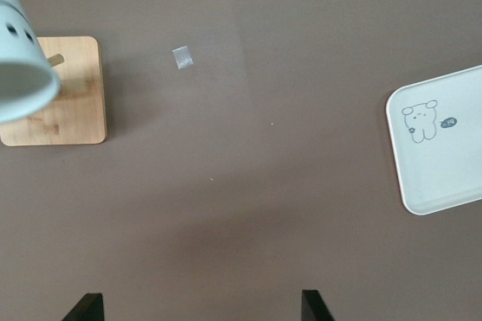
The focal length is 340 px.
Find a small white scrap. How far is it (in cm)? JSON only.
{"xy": [182, 54], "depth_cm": 51.2}
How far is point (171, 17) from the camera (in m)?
0.502
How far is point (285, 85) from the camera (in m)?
0.527
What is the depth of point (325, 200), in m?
0.561
